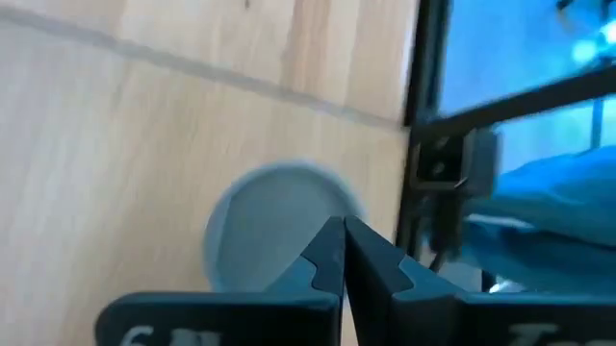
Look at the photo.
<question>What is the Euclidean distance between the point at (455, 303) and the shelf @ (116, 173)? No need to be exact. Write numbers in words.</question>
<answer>Fourteen centimetres.</answer>
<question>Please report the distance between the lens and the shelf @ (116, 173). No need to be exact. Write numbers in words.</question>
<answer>Thirteen centimetres.</answer>
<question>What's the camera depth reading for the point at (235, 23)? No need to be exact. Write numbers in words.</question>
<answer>Nineteen centimetres.</answer>
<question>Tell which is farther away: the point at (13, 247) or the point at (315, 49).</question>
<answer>The point at (315, 49).</answer>
